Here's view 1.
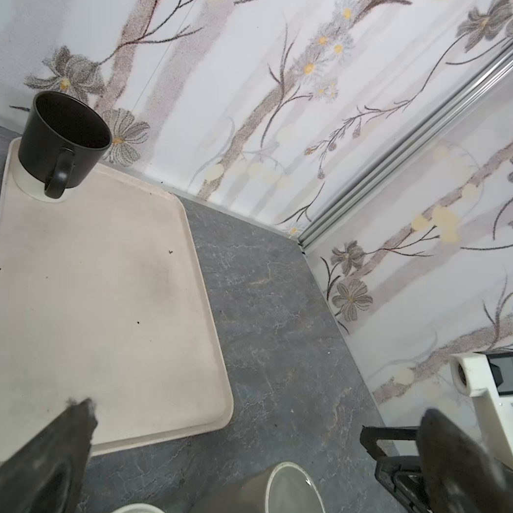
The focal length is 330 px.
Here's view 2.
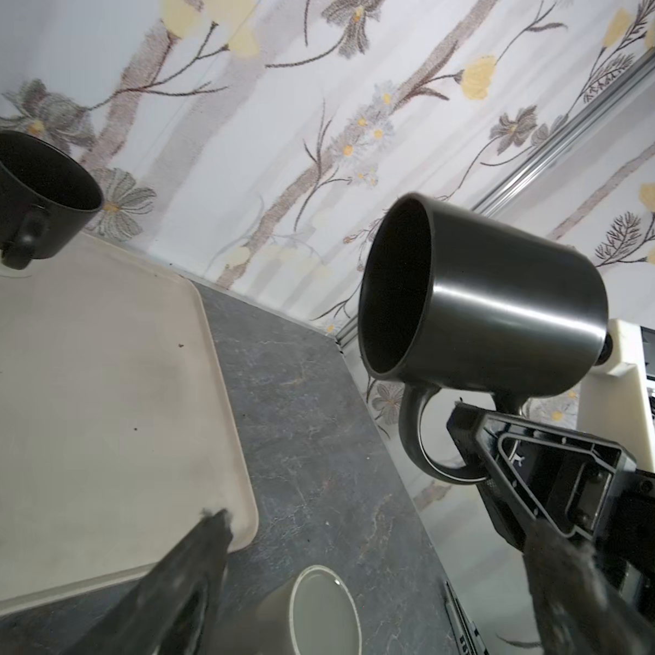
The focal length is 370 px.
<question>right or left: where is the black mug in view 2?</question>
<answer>right</answer>
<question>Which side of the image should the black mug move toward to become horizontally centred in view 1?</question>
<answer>right</answer>
